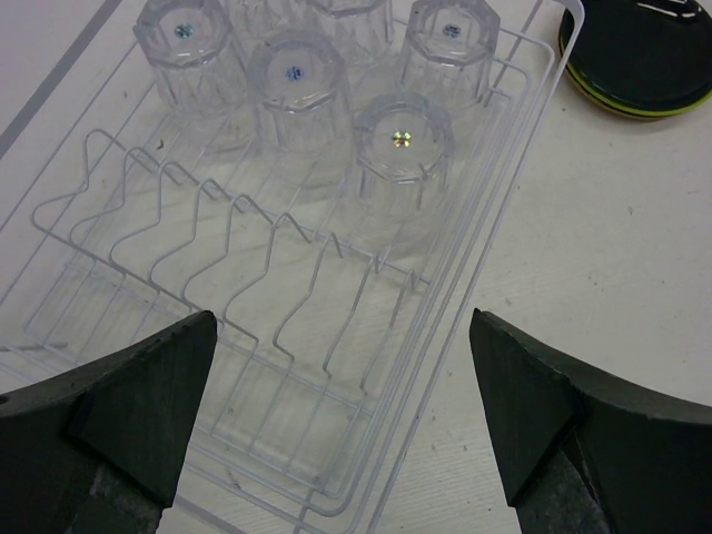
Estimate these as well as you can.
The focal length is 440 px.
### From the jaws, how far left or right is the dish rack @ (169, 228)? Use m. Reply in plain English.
For the dish rack @ (169, 228): 0.157 m to the left.

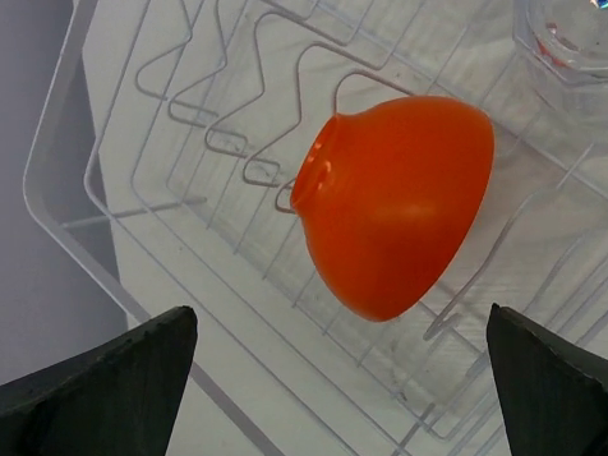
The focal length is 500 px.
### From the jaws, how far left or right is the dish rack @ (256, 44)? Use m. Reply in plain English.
For the dish rack @ (256, 44): 0.065 m to the left.

